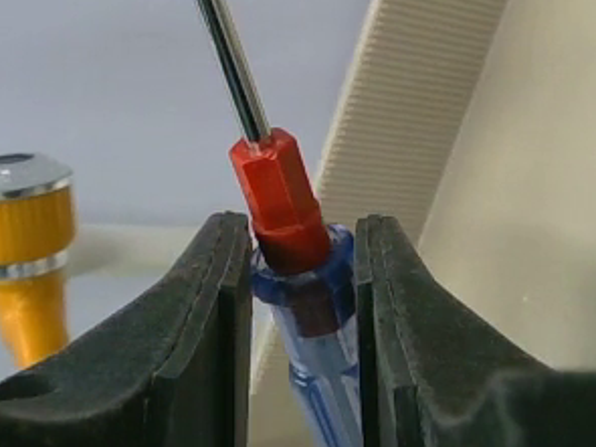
(1) Depth to the surface at (590,261), please. Answer in m.
Solution: Around 0.185 m.
(2) Depth to the surface at (184,55), please. Answer in m.
Solution: Around 0.580 m.
(3) Depth to the surface at (568,77), please. Answer in m.
Solution: Around 0.194 m.
(4) Depth to the surface at (342,33), please. Answer in m.
Solution: Around 0.628 m.
(5) Depth to the surface at (223,29), please. Answer in m.
Solution: Around 0.124 m.
(6) Depth to the surface at (134,152), please. Answer in m.
Solution: Around 0.581 m.
